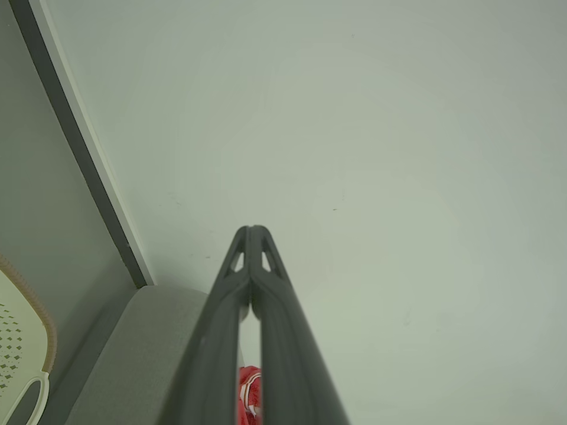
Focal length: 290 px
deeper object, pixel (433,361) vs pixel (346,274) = pixel (433,361)
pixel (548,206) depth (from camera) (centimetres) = 58.1
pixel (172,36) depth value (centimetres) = 48.6
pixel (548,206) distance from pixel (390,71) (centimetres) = 40.8
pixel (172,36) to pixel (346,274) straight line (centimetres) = 62.6
